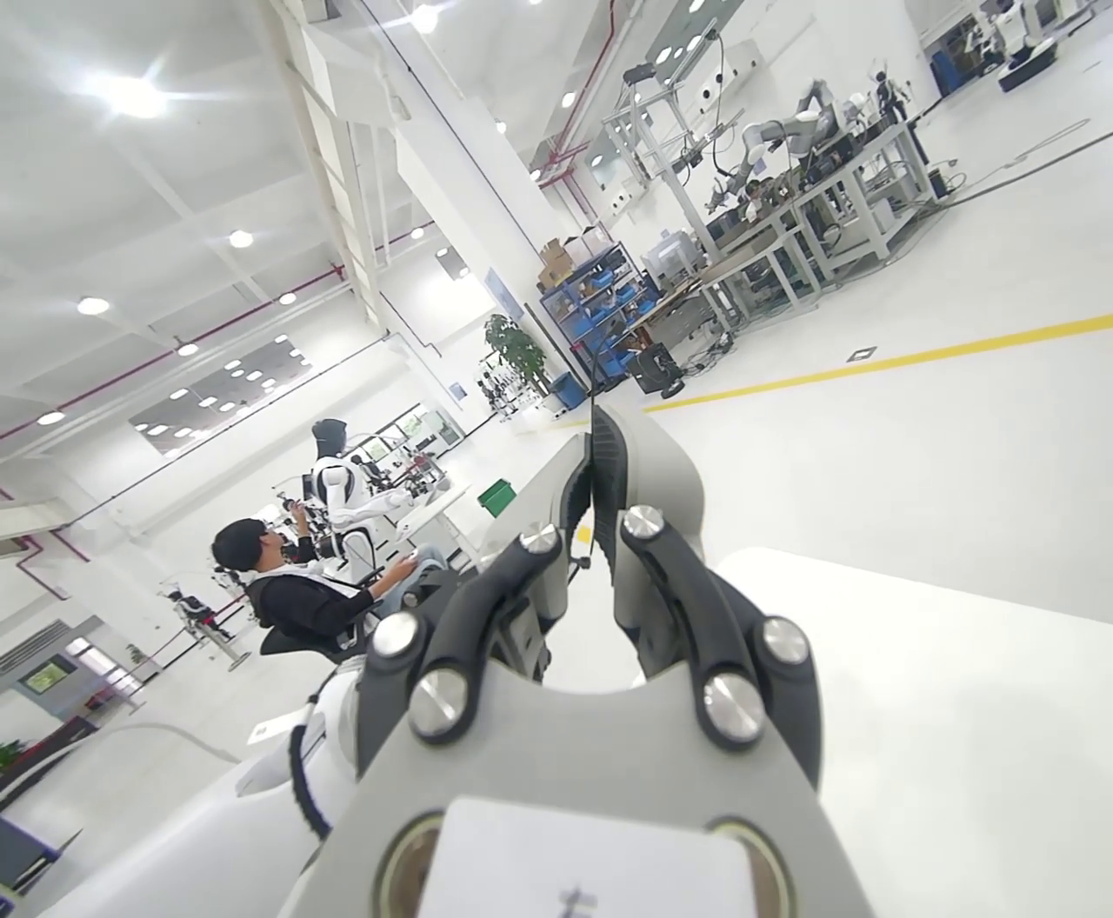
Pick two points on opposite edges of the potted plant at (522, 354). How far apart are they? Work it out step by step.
Physical span ~ 122.5 cm
Edges: (488, 320), (549, 381)
Span in pixels = sqrt((549 - 488)**2 + (381 - 320)**2) = 86 px
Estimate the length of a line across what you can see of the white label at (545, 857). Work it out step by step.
Physical span ~ 3.5 cm
Edges: (435, 857), (746, 857)
Span in pixels = 746 - 435 = 311 px
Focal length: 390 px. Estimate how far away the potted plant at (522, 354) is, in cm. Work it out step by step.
Depth = focal length * physical span / span in pixels = 390 * 122.5 / 86 = 555.5 cm
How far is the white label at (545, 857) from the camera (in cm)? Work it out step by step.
Depth = focal length * physical span / span in pixels = 390 * 3.5 / 311 = 4.4 cm
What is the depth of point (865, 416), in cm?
173.4
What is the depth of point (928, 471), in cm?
131.0
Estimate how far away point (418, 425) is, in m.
6.323
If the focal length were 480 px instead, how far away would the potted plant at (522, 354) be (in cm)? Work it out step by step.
Depth = focal length * physical span / span in pixels = 480 * 122.5 / 86 = 683.7 cm
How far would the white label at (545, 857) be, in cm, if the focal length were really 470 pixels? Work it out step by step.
Depth = focal length * physical span / span in pixels = 470 * 3.5 / 311 = 5.3 cm
